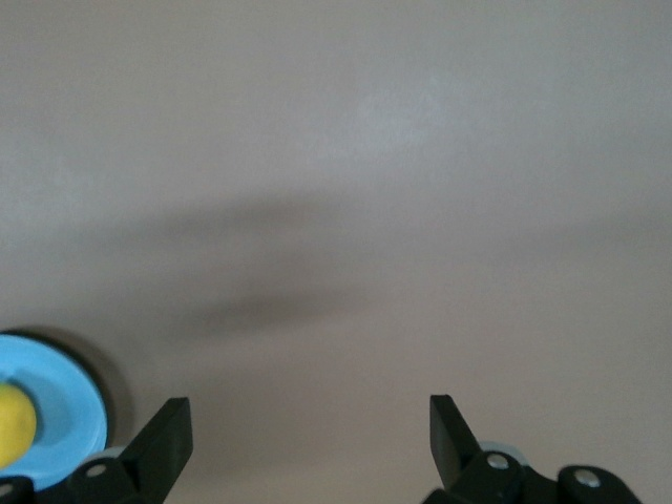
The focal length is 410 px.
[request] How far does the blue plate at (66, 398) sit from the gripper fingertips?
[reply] ~0.416 m
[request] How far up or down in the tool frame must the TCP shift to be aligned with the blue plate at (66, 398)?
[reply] down: 0.132 m
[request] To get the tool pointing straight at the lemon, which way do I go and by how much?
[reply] left: 0.316 m, then down: 0.128 m
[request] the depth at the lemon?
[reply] ~0.412 m
